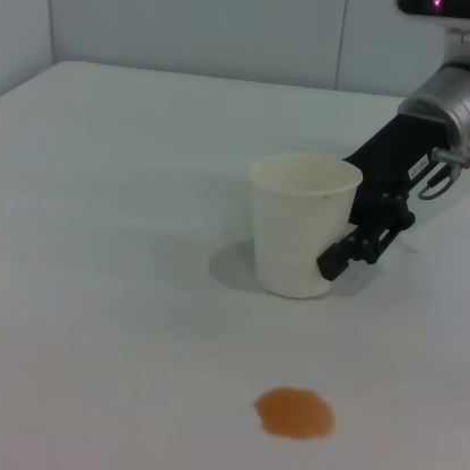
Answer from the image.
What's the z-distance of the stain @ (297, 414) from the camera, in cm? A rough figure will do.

36 centimetres

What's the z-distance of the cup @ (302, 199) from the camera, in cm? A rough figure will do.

41 centimetres

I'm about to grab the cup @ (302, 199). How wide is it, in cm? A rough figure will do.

6 centimetres

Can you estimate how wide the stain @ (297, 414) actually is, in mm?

40 millimetres

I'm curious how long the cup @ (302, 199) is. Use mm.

96 millimetres

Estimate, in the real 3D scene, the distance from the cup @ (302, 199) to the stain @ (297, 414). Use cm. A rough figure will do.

13 centimetres

